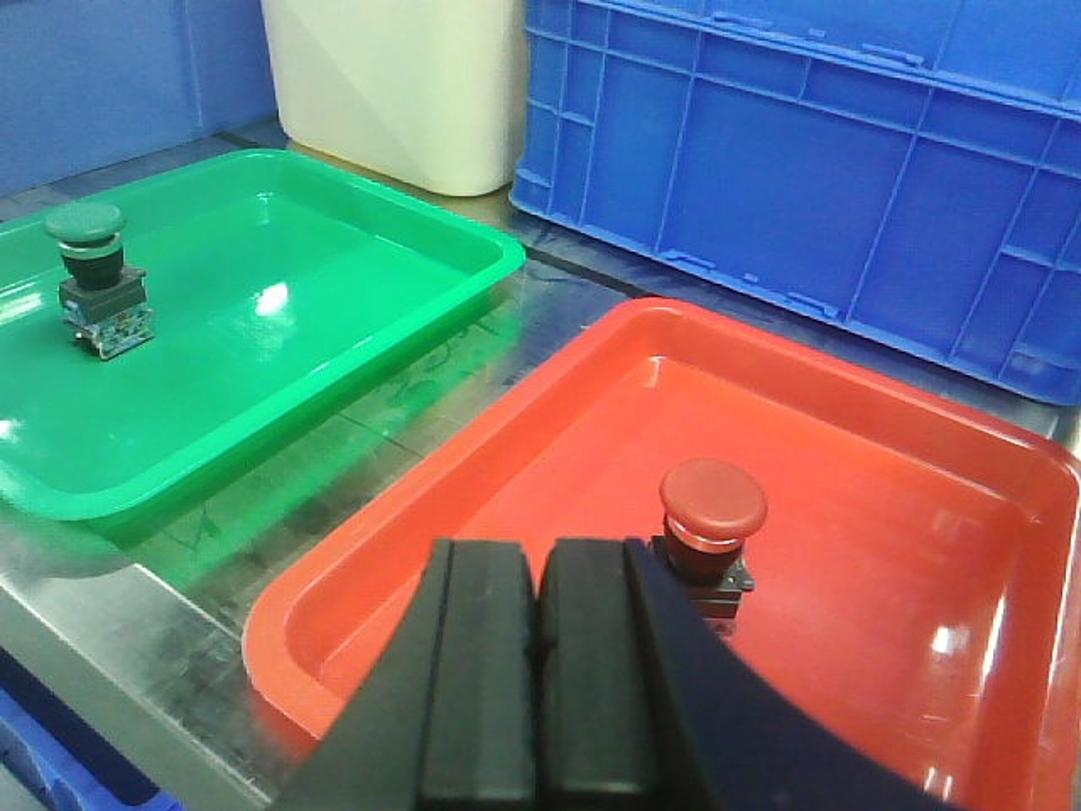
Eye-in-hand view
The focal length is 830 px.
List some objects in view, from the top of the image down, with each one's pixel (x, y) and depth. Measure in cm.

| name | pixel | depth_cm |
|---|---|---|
| blue plastic crate | [85, 85] | 61.6 |
| white plastic container | [429, 95] | 61.7 |
| blue plastic crate | [923, 215] | 48.7 |
| green push button | [80, 222] | 41.8 |
| green plastic tray | [274, 277] | 54.1 |
| red push button | [711, 506] | 29.3 |
| red plastic tray | [916, 595] | 36.6 |

